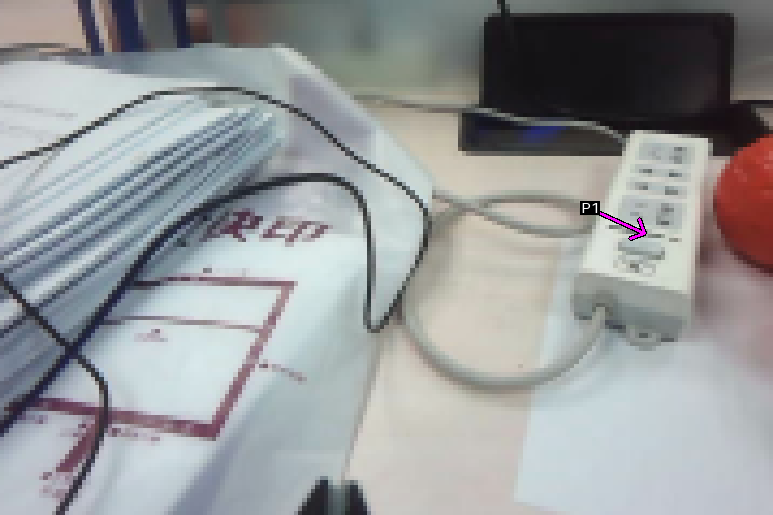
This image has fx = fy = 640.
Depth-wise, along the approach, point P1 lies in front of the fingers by 0.246 m.
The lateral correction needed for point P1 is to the right.
